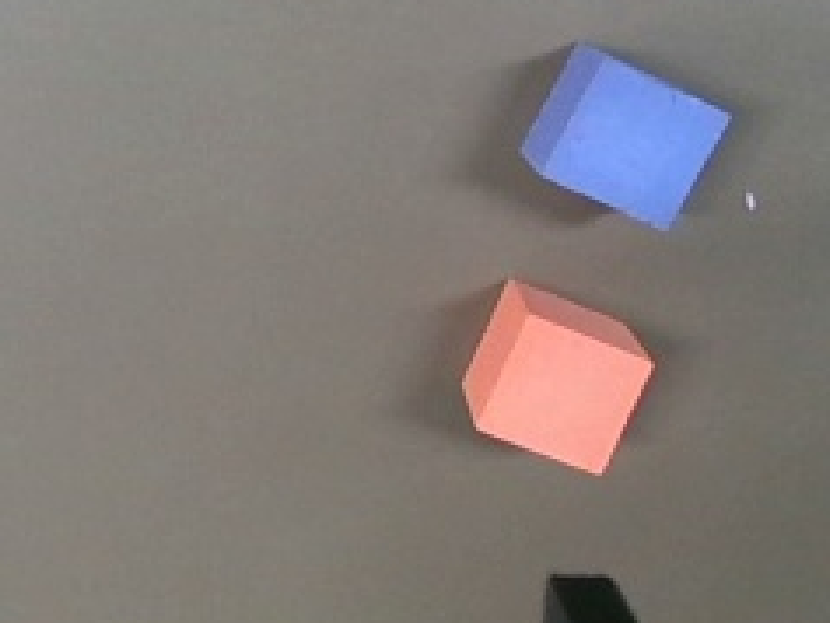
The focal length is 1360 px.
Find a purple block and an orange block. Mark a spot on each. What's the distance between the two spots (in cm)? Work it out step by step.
Purple block: pixel (628, 141), depth ~ 59.0 cm
Orange block: pixel (558, 369), depth ~ 61.4 cm
Offset in the image plane ~ 10.6 cm
Depth offset = 61.4 - 59.0 = 2.4 cm
Total distance = sqrt(offset in the image plane**2 + depth offset**2) = sqrt(10.6**2 + 2.4**2) = 10.9 cm
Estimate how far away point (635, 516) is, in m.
0.687
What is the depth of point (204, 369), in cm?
68.4
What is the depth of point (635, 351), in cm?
61.7
